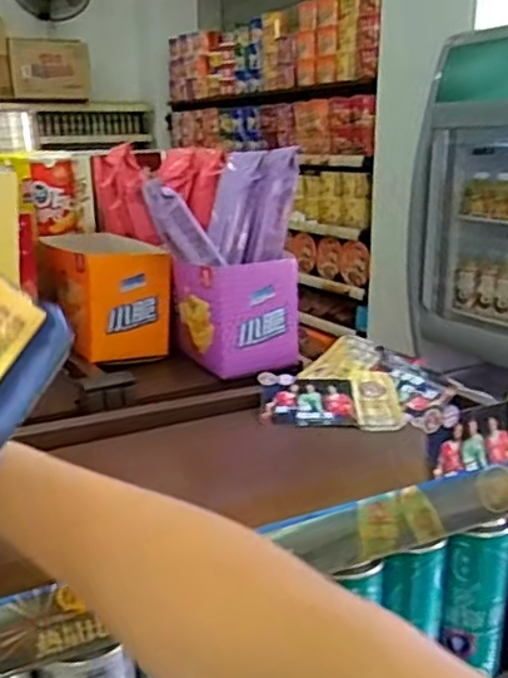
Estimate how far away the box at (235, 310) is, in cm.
77.4
